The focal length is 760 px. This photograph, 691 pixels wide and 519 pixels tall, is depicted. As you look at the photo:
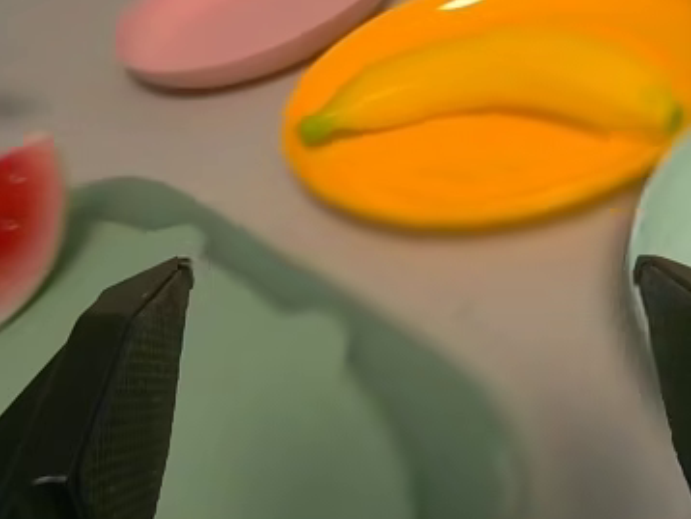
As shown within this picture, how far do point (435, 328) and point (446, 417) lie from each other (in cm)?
3.5

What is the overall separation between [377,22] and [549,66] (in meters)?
0.109

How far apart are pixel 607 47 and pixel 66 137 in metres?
0.292

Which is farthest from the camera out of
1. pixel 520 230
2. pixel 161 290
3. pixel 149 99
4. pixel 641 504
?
pixel 149 99

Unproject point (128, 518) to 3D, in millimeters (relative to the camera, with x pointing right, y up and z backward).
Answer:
(-27, -32, -95)

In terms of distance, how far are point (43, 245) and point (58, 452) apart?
0.263m

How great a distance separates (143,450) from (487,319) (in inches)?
6.64

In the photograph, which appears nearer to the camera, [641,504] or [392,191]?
[641,504]

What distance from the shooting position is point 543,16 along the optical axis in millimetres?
357

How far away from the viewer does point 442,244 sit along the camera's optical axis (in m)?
0.284

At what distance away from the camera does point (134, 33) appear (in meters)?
0.472

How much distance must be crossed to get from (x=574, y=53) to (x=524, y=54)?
2.1cm

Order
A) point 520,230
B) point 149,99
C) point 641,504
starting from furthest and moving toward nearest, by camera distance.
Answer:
point 149,99
point 520,230
point 641,504

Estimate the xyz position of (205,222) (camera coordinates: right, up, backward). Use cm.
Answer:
(-6.1, 1.6, -33.3)

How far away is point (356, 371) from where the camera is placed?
25.4 centimetres

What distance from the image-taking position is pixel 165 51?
457mm

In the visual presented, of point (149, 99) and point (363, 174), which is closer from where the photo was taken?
point (363, 174)

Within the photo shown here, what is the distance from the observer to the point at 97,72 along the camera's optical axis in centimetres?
47.9

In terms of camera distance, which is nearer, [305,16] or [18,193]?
[18,193]

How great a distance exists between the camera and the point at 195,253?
320 mm

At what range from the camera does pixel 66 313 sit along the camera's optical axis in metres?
0.317

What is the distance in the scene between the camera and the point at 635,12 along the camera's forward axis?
331mm

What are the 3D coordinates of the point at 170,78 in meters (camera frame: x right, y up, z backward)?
(-0.096, 0.100, -0.417)
